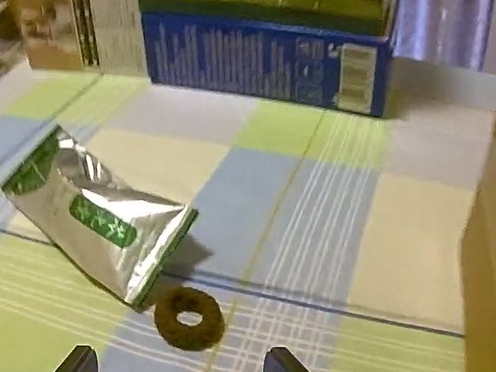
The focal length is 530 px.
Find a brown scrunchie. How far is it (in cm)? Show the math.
Pixel: (183, 299)
Edge pixels: (154, 318), (223, 318)
Size in the image = 223 − 154 = 69 px
True size ≈ 4.6 cm
Distance = focal length × true size / size in the image = 530 × 4.6 / 69 = 35.3 cm
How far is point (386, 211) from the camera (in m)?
0.424
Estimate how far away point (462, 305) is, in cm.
34.3
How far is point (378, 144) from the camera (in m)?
0.496
